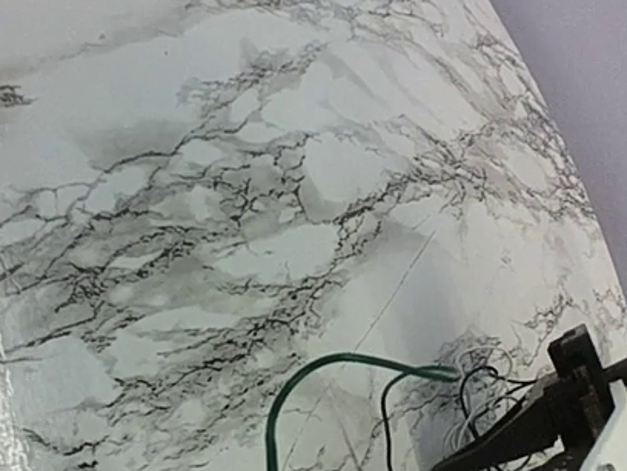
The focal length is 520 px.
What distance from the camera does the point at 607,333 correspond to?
1.490ft

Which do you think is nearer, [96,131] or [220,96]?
[96,131]

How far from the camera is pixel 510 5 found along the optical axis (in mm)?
637

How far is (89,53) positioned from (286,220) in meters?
0.125

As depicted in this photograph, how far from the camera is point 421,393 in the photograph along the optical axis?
0.266 m

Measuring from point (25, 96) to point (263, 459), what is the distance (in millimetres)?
183

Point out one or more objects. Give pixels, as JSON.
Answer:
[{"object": "thin green cable", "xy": [297, 373]}]

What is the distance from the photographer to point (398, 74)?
0.373 m

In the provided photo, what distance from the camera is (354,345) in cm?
24.9

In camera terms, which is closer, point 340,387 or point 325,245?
point 340,387

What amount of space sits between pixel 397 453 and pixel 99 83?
8.95 inches

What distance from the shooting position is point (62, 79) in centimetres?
20.5

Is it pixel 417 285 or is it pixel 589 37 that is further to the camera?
pixel 589 37

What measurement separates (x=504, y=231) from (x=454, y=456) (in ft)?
0.648

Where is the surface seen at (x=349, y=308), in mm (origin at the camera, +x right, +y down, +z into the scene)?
(18, 36, 256)

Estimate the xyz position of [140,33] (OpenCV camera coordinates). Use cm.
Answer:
(-8.6, -10.4, 24.1)

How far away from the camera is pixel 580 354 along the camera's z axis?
0.641 ft

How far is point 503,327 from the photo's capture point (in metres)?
0.335
